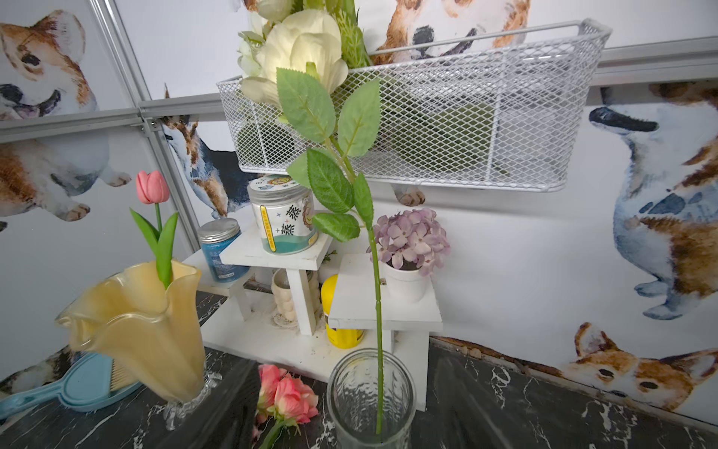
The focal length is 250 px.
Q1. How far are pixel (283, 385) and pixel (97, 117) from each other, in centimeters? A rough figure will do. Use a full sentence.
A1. The actual distance between pixel (283, 385) and pixel (97, 117) is close to 62 centimeters.

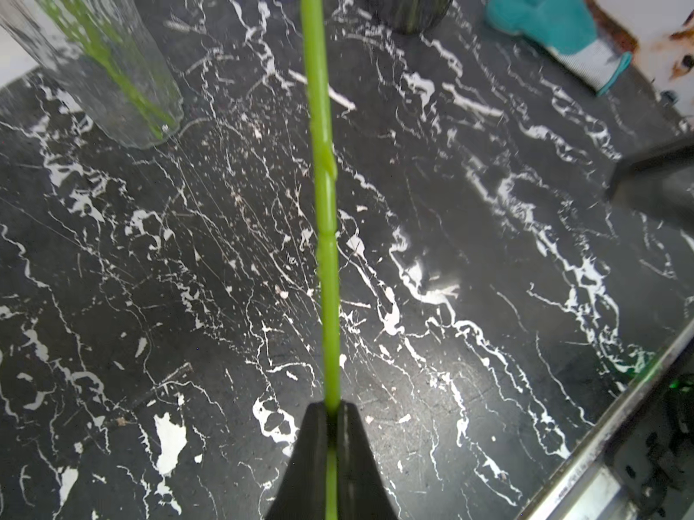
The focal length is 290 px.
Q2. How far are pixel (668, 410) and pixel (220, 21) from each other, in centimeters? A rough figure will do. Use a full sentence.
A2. The actual distance between pixel (668, 410) and pixel (220, 21) is close to 57 centimeters.

